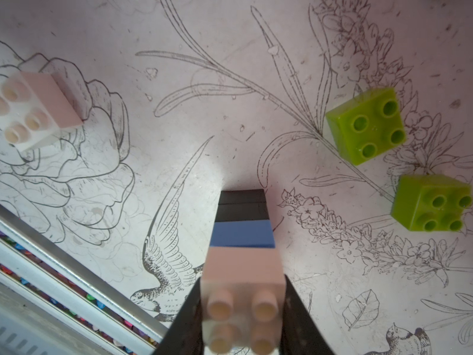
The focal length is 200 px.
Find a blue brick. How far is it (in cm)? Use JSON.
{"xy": [237, 233], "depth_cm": 10.0}
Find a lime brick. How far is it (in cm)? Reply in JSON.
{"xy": [432, 198], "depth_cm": 12.3}
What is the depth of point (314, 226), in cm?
15.6
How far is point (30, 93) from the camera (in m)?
0.11
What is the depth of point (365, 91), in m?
0.12
